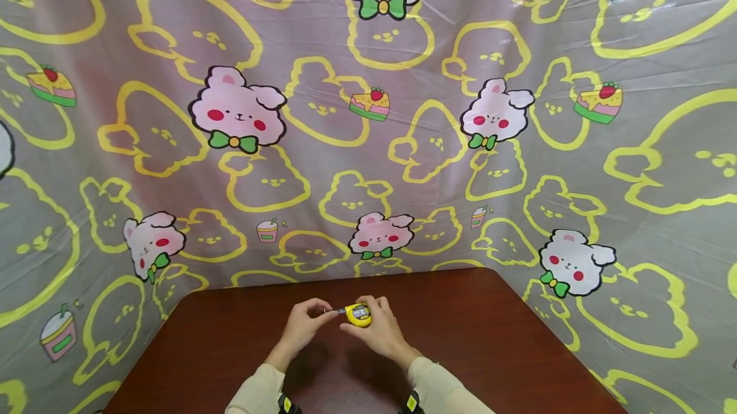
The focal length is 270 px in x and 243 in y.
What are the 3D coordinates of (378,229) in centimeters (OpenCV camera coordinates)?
(2.9, 7.1, 78.5)

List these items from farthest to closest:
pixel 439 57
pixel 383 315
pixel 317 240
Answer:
pixel 317 240, pixel 439 57, pixel 383 315

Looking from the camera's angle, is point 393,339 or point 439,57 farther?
point 439,57

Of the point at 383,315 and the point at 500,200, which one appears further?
the point at 500,200

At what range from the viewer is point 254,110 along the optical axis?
0.59m

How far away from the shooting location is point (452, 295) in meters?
0.85

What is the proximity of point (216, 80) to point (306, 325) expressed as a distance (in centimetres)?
58.2

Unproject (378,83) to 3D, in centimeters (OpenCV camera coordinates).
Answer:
(2.2, -29.5, 58.3)

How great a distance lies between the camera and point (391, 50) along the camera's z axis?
0.56 m

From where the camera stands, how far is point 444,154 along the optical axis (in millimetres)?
700

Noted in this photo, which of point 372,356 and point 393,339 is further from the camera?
point 372,356

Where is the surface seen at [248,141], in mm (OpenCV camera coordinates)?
(-275, -166, 622)

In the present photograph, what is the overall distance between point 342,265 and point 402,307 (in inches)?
9.02

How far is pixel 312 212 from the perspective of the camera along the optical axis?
0.72 meters

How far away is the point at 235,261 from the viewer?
78.5 cm

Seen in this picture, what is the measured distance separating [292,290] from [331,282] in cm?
12.9

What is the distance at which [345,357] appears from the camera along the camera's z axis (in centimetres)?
64.0

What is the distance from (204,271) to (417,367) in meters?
0.66

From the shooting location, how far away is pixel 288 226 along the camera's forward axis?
2.449 feet

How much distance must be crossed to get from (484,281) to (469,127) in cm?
55.2

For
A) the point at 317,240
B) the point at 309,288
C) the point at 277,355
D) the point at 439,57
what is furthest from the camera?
the point at 309,288

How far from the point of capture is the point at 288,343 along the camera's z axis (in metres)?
0.51

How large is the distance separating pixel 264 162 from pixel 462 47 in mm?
561
